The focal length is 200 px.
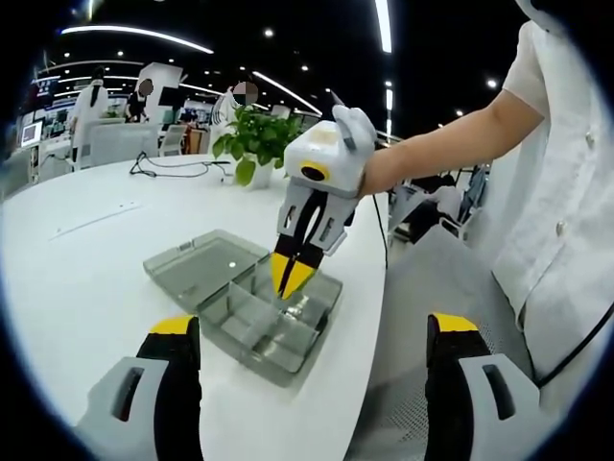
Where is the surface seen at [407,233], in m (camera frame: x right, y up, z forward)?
(1.449, -0.068, 2.819)

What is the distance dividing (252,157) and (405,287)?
1.953 ft

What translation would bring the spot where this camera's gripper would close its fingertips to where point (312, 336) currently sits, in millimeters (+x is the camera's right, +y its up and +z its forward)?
(-3, -49, 68)

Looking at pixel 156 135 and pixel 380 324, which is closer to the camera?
pixel 380 324

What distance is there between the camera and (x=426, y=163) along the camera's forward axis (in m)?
0.234

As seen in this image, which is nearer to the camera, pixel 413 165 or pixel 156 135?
pixel 413 165

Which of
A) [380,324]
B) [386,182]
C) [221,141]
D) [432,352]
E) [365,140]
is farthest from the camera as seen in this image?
[221,141]

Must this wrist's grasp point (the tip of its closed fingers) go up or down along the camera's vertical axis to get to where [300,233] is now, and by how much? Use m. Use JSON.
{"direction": "up", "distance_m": 0.054}

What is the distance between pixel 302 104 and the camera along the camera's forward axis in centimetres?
485.4

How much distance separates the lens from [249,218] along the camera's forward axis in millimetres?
491

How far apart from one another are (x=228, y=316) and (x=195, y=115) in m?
5.574

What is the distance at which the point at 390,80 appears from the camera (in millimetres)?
3122

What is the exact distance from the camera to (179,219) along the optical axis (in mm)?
382

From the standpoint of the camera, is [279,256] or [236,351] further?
[279,256]

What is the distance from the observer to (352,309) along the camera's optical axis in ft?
0.977

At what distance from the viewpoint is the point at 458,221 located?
217.2cm

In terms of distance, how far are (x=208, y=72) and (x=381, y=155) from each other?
5.932 meters

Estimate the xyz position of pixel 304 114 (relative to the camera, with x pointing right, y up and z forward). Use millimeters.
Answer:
(-190, 3245, 5088)

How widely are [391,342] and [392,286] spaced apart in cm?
14.5

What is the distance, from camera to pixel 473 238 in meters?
1.914

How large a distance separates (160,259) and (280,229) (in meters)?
0.180

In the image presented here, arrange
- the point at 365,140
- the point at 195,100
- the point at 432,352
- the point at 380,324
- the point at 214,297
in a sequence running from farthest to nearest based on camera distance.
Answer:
the point at 195,100, the point at 380,324, the point at 214,297, the point at 365,140, the point at 432,352

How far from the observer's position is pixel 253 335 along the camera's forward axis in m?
0.199

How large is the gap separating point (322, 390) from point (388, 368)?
0.306 feet

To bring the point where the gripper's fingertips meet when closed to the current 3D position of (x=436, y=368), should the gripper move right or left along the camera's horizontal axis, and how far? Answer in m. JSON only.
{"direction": "right", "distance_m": 0.049}

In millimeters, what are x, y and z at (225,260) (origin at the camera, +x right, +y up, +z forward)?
(-127, -47, 279)

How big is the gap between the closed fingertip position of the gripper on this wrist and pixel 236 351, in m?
0.109
